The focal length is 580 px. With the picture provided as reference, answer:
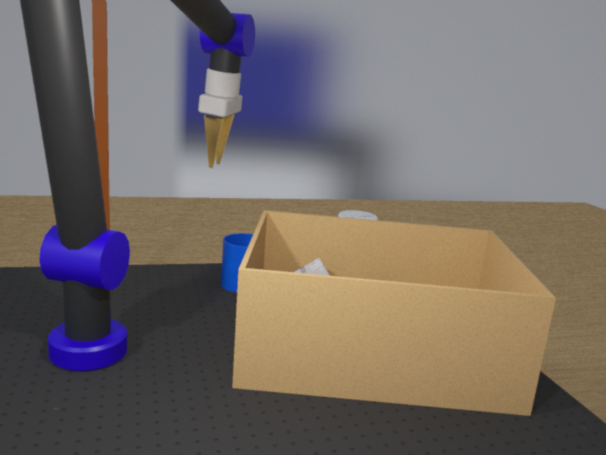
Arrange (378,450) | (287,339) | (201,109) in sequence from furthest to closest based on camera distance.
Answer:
(201,109) → (287,339) → (378,450)

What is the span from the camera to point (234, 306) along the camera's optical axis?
1036mm

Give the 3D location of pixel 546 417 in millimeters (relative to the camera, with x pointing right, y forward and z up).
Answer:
(325, 779, -253)

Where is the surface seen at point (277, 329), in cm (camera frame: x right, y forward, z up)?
(-3.3, 76.0, -13.3)

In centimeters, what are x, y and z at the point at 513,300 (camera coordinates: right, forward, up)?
(26.5, 73.5, -9.2)

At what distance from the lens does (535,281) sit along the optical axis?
784mm

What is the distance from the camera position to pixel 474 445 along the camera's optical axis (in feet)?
2.32

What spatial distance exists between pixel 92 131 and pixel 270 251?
1.353ft

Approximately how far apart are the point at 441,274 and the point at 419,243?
7.0cm

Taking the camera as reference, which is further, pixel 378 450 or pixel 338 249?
pixel 338 249

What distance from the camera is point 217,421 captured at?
71.3cm

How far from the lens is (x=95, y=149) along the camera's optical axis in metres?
0.73

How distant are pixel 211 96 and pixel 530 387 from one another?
0.78 metres

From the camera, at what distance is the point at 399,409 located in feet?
2.53

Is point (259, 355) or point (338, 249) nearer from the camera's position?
point (259, 355)

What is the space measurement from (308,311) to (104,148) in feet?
6.23

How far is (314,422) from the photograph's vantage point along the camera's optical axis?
72.6 centimetres

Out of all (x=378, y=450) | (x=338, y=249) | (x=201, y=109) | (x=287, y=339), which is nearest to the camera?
(x=378, y=450)

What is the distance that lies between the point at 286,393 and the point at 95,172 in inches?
15.00

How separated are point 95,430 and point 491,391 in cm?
49.9

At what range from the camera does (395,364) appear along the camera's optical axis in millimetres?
767

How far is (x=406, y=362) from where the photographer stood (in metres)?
0.77

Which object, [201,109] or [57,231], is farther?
[201,109]
